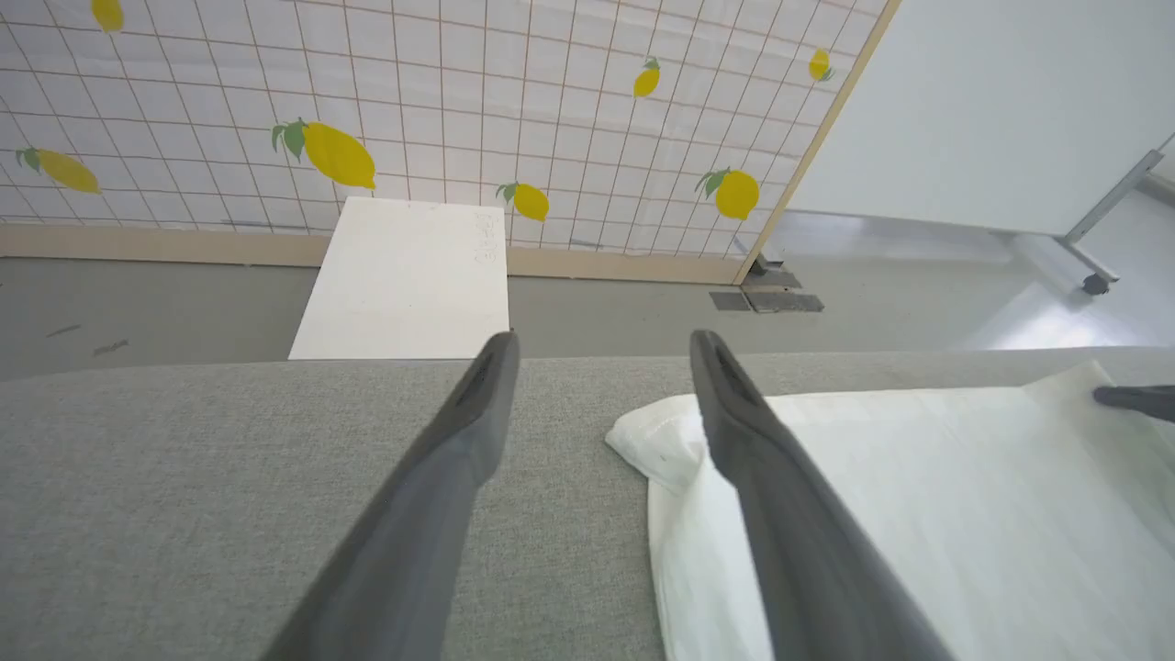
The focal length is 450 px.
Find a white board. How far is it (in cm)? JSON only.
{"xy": [404, 281], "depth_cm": 55.0}
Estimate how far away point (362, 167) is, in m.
0.608
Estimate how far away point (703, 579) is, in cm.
16.6
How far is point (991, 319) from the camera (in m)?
0.984
